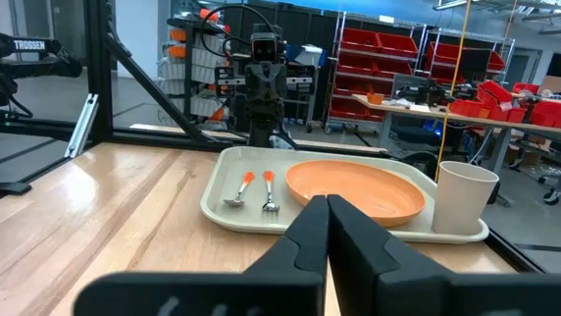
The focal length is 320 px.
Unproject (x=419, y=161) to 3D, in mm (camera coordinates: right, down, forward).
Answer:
(342, 8, 765)

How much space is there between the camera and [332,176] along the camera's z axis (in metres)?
0.629

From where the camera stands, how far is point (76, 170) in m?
0.563

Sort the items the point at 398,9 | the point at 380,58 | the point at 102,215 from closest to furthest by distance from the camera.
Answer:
the point at 102,215 → the point at 380,58 → the point at 398,9

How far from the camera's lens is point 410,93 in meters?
2.633

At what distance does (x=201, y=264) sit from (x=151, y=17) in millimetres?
5139

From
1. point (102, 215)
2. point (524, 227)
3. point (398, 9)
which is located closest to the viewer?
point (102, 215)

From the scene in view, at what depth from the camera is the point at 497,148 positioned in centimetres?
283.6

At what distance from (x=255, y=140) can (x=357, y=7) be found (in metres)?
4.543

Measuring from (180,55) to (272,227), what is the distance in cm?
235.7

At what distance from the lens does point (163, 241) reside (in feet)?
1.312

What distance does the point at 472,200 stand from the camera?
43.6 cm

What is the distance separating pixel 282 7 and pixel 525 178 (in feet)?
11.573

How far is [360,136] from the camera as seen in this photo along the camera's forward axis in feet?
13.738

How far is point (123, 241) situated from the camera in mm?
392

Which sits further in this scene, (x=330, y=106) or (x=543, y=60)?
(x=543, y=60)

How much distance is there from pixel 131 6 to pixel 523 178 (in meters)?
5.569

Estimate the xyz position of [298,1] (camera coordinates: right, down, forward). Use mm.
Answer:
(265, -2256, 4517)

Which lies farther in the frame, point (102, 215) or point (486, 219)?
point (486, 219)

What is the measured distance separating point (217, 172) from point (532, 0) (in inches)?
228.49

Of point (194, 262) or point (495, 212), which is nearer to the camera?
point (194, 262)

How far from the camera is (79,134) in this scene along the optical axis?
64.2cm

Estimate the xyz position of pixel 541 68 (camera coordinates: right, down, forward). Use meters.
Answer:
(3.982, -1.366, 4.603)
